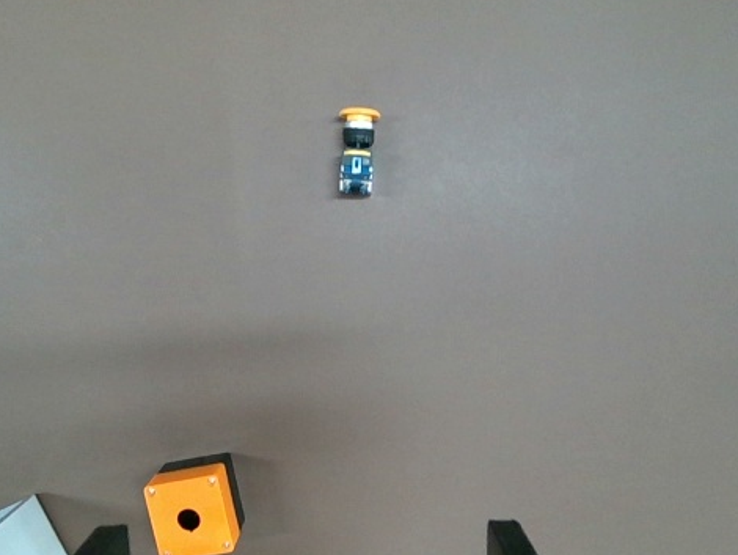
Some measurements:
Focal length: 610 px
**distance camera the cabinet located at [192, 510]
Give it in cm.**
Approximately 55.5 cm.

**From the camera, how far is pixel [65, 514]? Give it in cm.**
Approximately 61.2 cm.

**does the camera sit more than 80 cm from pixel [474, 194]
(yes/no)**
No.

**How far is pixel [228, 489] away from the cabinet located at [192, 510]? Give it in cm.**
Approximately 3.8 cm.

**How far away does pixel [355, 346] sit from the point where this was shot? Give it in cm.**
Approximately 60.8 cm.

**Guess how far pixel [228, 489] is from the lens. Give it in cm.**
Approximately 57.4 cm.

